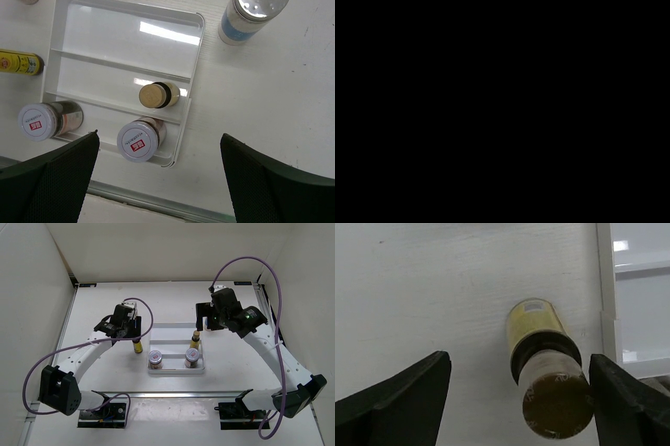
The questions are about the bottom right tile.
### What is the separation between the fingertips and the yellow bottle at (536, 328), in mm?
34

